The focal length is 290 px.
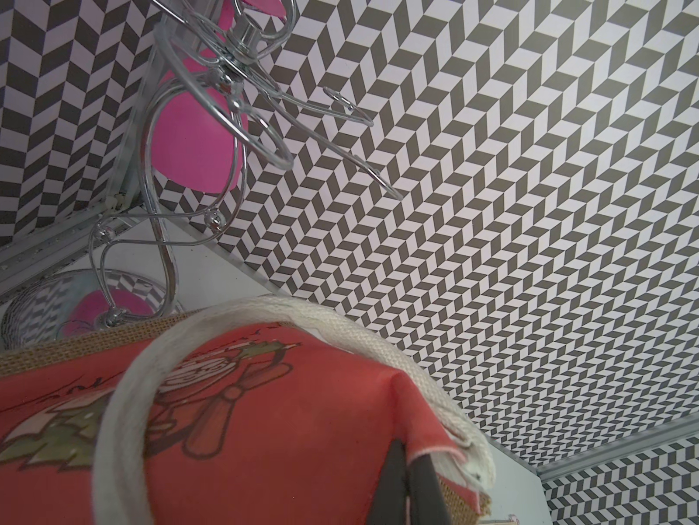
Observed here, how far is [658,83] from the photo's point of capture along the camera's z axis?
307mm

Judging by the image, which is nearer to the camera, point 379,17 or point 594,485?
point 379,17

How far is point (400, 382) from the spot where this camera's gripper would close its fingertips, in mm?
19

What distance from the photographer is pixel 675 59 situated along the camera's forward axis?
0.293 metres

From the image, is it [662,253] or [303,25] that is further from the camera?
[662,253]

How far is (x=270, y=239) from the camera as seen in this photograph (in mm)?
514

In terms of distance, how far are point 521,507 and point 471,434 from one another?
0.031m

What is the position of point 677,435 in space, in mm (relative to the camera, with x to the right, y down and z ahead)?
(805, 397, 584)

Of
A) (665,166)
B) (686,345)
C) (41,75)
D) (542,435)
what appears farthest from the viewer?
(542,435)

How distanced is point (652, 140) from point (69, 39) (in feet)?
2.054

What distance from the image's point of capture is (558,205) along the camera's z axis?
39.8 centimetres

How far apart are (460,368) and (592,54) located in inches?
20.65

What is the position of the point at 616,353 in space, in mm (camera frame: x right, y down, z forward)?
(536, 170, 509)

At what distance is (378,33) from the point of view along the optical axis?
13.38 inches

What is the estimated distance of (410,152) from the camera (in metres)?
0.402

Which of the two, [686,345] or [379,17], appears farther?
[686,345]

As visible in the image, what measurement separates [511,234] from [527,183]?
0.075 metres

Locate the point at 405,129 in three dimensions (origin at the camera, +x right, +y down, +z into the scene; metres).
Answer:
(0.078, -0.162, 0.388)

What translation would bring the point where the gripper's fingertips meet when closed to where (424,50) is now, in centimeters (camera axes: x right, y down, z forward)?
(7.5, -28.3, 24.8)

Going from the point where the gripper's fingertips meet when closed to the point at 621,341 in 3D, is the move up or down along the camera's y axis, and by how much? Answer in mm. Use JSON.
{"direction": "down", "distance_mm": 87}

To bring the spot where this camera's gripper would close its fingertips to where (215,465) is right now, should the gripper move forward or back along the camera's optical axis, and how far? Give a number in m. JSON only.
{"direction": "back", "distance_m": 0.017}

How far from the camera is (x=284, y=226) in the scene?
0.496 metres

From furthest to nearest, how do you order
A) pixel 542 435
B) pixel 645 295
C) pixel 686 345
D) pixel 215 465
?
pixel 542 435, pixel 686 345, pixel 645 295, pixel 215 465

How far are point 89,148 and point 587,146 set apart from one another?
0.619 meters

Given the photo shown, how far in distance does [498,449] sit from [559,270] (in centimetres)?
49.1

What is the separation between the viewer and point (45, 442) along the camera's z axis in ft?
0.352

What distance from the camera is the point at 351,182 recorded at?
0.438 metres
